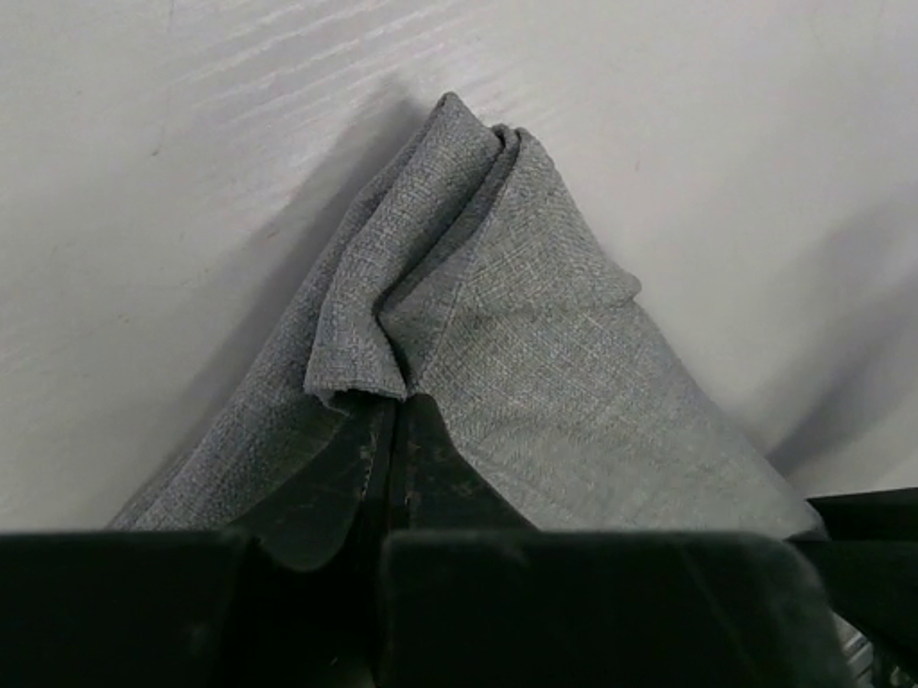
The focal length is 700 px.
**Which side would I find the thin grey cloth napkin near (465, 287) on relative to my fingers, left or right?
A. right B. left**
A

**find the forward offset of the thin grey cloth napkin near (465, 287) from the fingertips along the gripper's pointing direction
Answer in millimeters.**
21 millimeters

